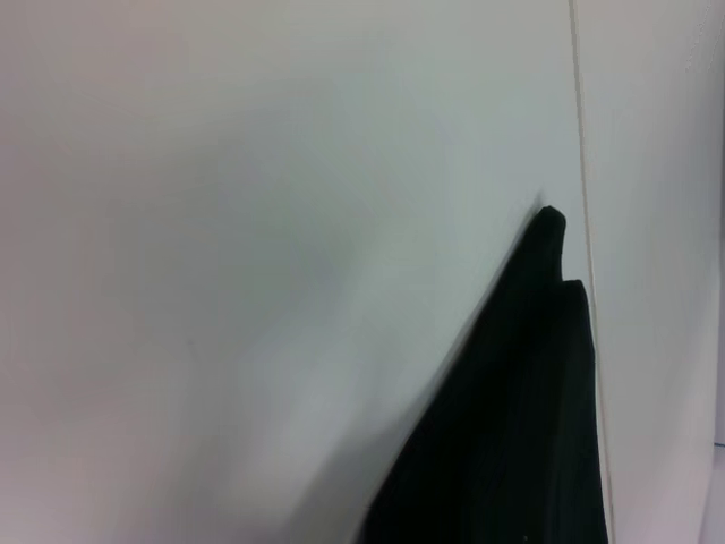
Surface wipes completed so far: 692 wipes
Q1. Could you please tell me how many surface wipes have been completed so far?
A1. 692 wipes

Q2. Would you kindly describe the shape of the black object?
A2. It tapers upwards to two blunt tips, one a little higher than the other.

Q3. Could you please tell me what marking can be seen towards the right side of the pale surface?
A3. A thin, nearly straight line

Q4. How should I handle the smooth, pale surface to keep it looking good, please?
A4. Touch it gently and avoid scratching it

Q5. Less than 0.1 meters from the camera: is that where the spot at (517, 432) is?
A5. nope

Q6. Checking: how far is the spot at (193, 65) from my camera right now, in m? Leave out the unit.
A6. 0.128

